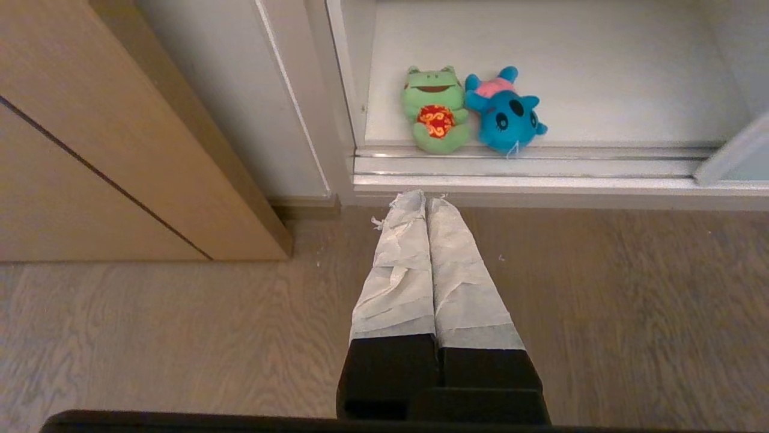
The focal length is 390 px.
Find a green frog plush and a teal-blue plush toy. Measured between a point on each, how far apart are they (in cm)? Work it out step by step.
Green frog plush: pixel (434, 94), depth ≈ 74.0 cm
Teal-blue plush toy: pixel (511, 127), depth ≈ 69.5 cm
Offset in the image plane ≈ 15.1 cm
Depth offset = 74.0 - 69.5 = 4.5 cm
Distance = √(offset in the image plane² + depth offset²) = √(15.1² + 4.5²) = 15.8 cm
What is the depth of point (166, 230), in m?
0.632
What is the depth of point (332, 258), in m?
0.781
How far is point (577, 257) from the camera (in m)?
0.753
